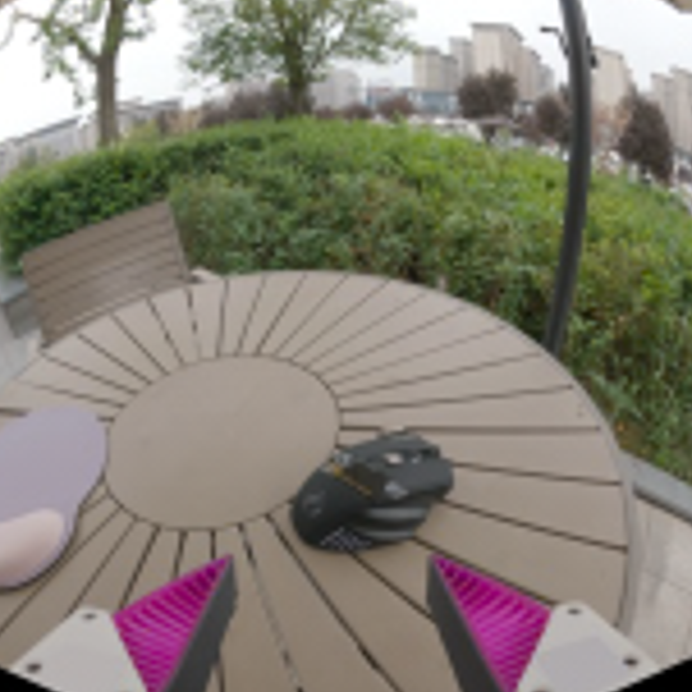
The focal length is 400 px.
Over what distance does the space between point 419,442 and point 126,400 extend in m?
0.33

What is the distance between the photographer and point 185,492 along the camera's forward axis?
0.30m

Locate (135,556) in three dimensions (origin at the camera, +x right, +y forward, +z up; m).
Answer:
(-0.163, 0.245, -0.155)

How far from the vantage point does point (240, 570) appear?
0.24 meters

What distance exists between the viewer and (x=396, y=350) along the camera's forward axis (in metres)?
0.48

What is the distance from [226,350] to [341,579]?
1.089 feet

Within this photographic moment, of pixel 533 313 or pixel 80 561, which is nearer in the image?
pixel 80 561

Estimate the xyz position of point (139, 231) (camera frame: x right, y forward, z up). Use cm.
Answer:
(-60.6, 105.6, 36.6)

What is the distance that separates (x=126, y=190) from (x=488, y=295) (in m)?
3.11

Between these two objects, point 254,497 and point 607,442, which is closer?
point 254,497

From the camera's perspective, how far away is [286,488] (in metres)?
0.31

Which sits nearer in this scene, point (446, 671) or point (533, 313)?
point (446, 671)

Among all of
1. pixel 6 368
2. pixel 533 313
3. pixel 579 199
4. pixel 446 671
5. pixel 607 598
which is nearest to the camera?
pixel 446 671

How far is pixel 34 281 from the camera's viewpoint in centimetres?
86.1

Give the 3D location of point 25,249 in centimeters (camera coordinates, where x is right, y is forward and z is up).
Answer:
(-261.9, 244.1, 94.5)

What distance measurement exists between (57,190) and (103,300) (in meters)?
2.55

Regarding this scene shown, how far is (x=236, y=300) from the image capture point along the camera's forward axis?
62.2cm

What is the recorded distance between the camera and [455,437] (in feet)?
1.17

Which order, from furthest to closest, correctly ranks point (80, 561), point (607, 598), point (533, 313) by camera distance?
point (533, 313) → point (80, 561) → point (607, 598)

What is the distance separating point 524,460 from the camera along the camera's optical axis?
12.90 inches

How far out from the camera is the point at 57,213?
254.0 cm

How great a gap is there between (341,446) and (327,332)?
207mm

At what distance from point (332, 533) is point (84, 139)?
5.61 meters
